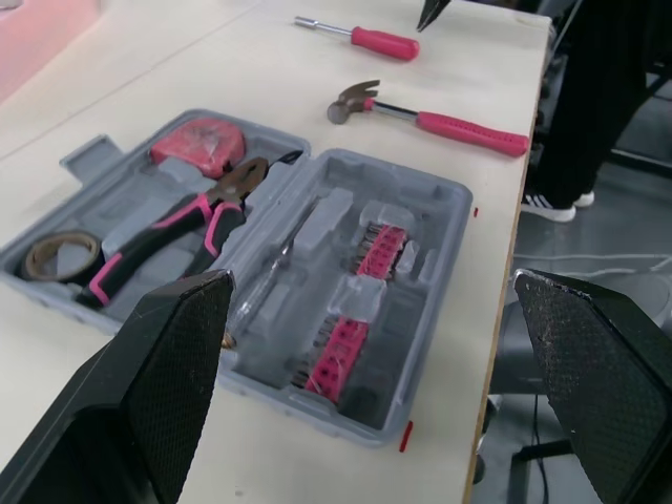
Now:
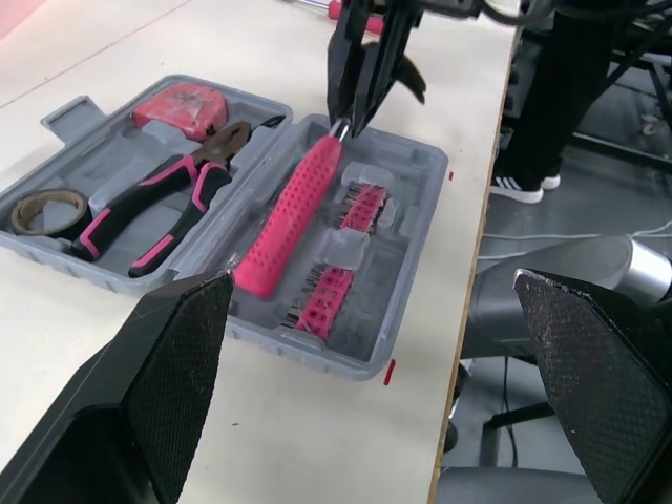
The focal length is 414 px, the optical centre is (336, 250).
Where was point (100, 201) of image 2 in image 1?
[112, 244]
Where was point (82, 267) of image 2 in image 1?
[90, 317]
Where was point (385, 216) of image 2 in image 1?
[404, 261]
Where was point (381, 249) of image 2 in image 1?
[400, 297]
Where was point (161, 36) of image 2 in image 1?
[183, 68]
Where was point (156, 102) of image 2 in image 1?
[174, 138]
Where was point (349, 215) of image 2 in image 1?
[366, 260]
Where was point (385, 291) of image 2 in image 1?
[403, 344]
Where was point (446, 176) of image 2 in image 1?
[471, 214]
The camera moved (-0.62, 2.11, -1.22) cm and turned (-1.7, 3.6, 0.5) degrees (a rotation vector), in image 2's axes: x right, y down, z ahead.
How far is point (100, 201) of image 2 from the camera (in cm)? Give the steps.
Match in image 1: (112, 244)
Lens distortion: small
With the camera's turn undone = (112, 244) rotated by (1.7, -3.6, -0.5) degrees = (77, 233)
Shift in y = 233 - 201 = 32 px
Pixels from centre = 233 - 250 = -17 px
Depth = (focal length · move down - pixels from centre · move ahead) / shift = (414 · 2.11 - (-17) · (-1.22)) / 32 = (873.54 - 20.74) / 32 = 852.8 / 32 = 26.6 cm
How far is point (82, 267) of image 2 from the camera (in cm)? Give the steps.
Match in image 1: (90, 317)
Lens distortion: small
With the camera's turn undone = (90, 317) rotated by (1.7, -3.6, -0.5) degrees = (55, 309)
Shift in y = 309 - 267 = 42 px
Pixels from centre = 309 - 250 = 59 px
Depth = (focal length · move down - pixels from centre · move ahead) / shift = (414 · 2.11 - 59 · (-1.22)) / 42 = (873.54 - (-71.98)) / 42 = 945.52 / 42 = 22.5 cm
